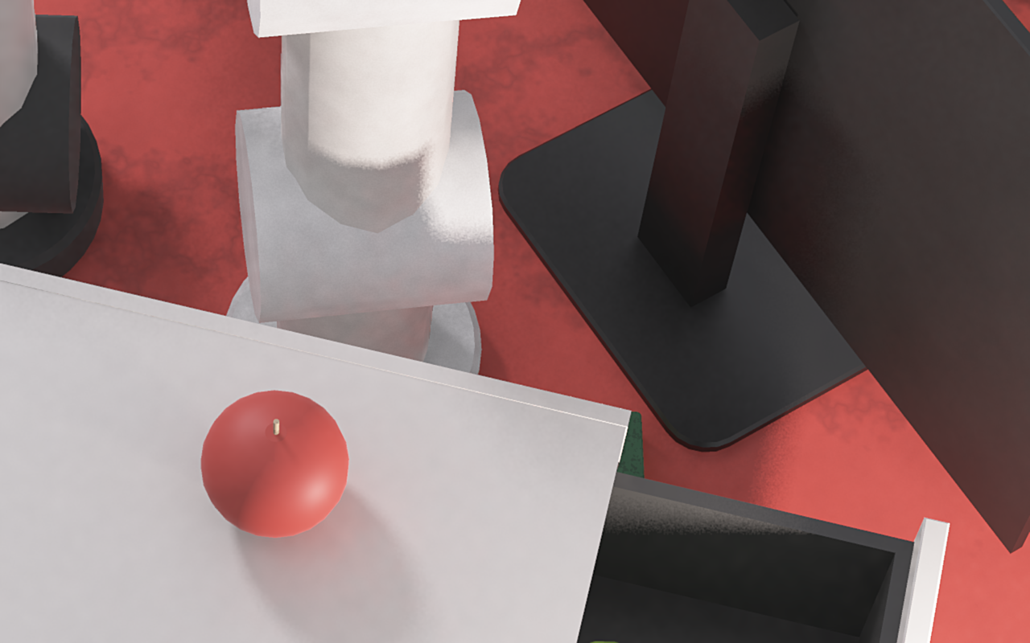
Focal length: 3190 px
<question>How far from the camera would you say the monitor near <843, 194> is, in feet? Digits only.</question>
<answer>5</answer>
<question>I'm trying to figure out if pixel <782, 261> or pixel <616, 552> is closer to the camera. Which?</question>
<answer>pixel <616, 552></answer>
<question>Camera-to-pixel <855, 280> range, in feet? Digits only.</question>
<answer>6</answer>
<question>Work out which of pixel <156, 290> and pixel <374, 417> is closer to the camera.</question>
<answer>pixel <374, 417></answer>
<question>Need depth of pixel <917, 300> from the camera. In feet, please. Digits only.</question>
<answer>5</answer>
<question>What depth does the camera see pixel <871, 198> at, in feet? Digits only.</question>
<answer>5</answer>
